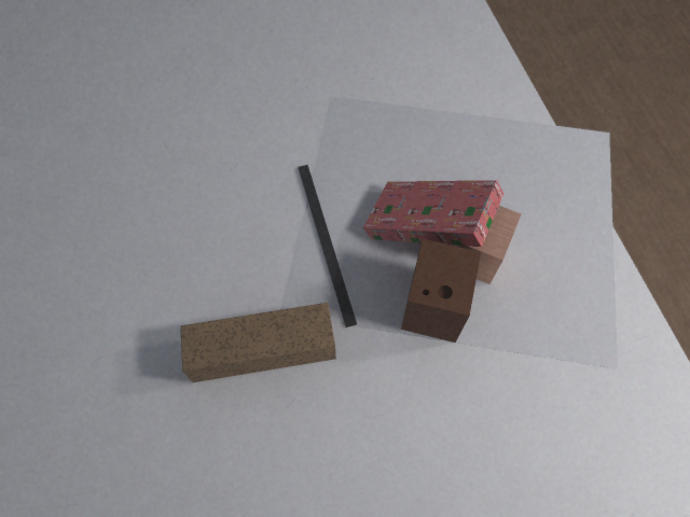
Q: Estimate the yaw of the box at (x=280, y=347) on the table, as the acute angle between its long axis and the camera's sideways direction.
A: 10°.
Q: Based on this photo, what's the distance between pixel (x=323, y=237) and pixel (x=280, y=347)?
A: 15.4 cm.
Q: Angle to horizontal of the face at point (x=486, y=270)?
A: 90°.
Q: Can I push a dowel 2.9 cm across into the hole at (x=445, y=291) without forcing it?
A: No.
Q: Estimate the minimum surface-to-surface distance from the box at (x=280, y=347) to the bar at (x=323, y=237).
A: 1.4 cm.
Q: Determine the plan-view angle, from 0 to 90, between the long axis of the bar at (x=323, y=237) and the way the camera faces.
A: 15°.
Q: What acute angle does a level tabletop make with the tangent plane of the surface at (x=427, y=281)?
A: 0°.
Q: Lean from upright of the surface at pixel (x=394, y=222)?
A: 57°.
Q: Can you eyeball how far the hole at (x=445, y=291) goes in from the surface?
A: 0.8 cm.
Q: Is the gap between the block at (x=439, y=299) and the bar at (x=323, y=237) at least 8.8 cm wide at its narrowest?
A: No.
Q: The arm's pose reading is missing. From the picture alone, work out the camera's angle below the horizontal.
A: 64°.
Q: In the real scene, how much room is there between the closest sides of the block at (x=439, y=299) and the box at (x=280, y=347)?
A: 7.3 cm.
